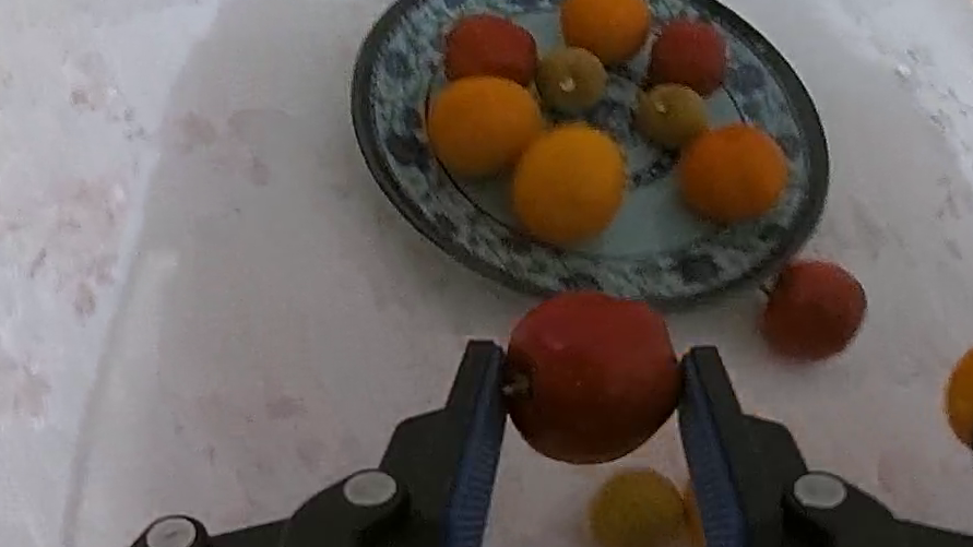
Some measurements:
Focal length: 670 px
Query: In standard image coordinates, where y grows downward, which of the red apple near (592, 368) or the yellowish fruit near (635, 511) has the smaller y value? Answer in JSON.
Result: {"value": "the red apple"}
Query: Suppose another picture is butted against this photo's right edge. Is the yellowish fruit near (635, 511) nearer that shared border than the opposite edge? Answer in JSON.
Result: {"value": "yes"}
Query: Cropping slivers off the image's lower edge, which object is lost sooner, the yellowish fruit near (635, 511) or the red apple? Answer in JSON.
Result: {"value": "the yellowish fruit"}
